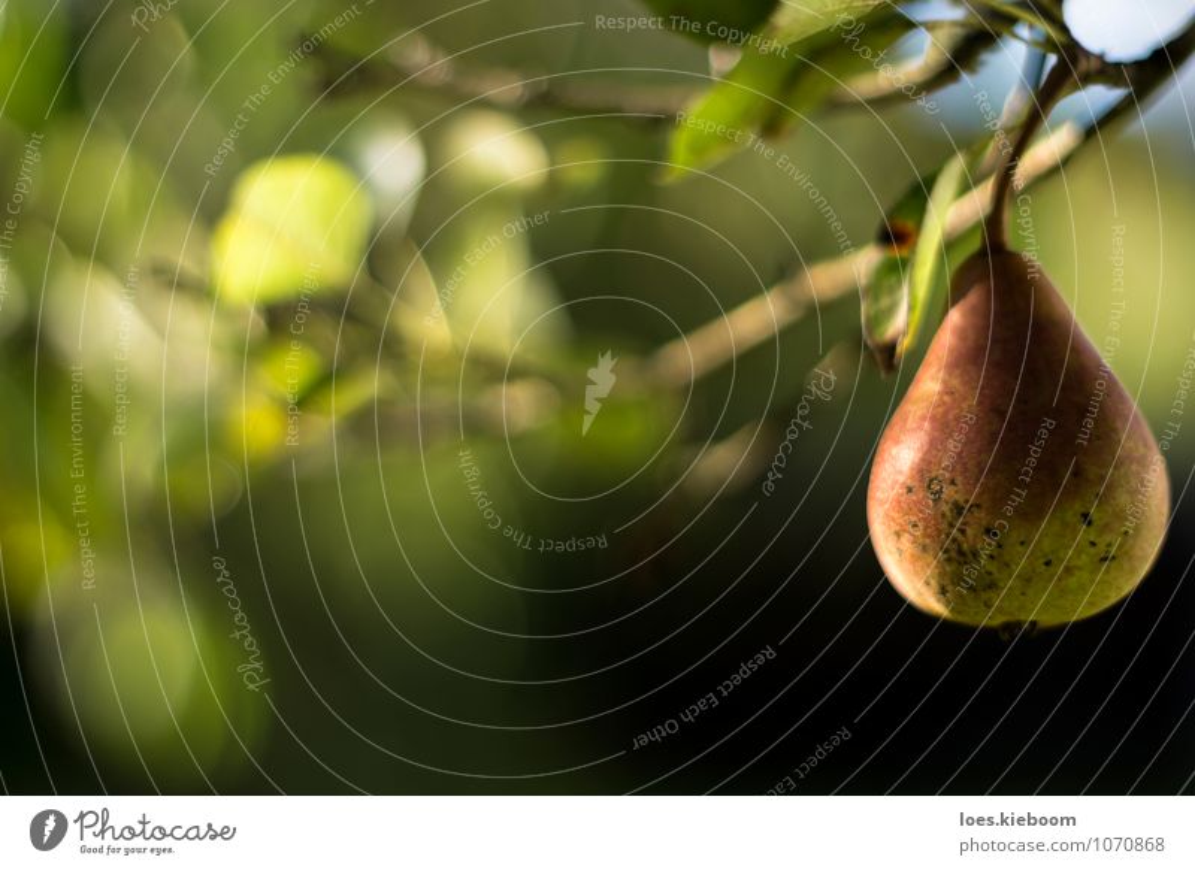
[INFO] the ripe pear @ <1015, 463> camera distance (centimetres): 37.1
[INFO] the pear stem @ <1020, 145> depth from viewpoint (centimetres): 39.4
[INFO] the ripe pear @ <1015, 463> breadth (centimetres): 6.1
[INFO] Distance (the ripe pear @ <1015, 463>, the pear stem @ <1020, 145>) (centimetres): 7.4
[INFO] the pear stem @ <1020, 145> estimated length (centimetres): 4.7
